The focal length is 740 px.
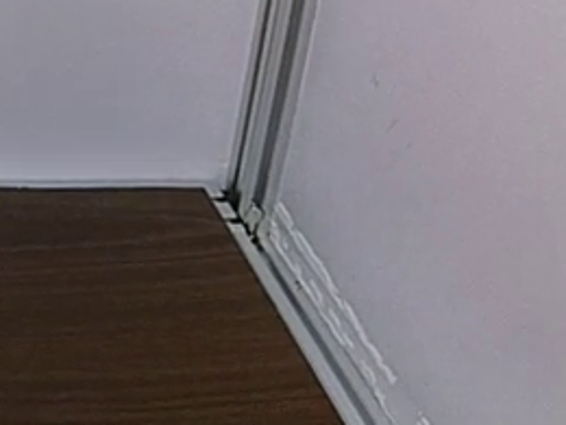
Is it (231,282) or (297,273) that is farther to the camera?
(297,273)

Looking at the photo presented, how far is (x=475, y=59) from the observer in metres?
0.344

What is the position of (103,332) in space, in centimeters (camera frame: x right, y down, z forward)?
(-8.8, 6.0, 35.7)

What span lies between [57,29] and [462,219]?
0.898ft

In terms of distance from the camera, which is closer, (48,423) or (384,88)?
(48,423)

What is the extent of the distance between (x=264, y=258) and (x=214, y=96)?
12.2 cm

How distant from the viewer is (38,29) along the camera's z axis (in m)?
0.439

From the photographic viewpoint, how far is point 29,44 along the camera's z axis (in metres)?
0.441

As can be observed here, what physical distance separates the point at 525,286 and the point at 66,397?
0.682 ft

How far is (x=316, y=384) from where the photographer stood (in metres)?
0.359

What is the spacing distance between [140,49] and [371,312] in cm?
22.5

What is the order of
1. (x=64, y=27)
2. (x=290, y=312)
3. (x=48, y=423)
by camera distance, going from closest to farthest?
(x=48, y=423) → (x=290, y=312) → (x=64, y=27)

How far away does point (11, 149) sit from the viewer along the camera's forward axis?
0.468 metres

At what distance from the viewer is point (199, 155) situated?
1.729ft

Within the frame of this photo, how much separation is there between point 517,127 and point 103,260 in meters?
0.235

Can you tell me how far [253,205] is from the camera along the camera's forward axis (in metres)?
0.533

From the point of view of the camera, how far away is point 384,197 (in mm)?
419

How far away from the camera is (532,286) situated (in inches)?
12.26

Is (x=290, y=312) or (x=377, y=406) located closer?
(x=377, y=406)

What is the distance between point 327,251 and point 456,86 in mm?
155

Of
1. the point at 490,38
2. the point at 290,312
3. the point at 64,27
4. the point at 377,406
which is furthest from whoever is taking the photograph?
the point at 64,27

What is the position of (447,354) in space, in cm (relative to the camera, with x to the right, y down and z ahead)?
(8.4, 7.1, 36.4)

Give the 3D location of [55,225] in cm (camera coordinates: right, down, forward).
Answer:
(-13.6, 0.8, 43.0)
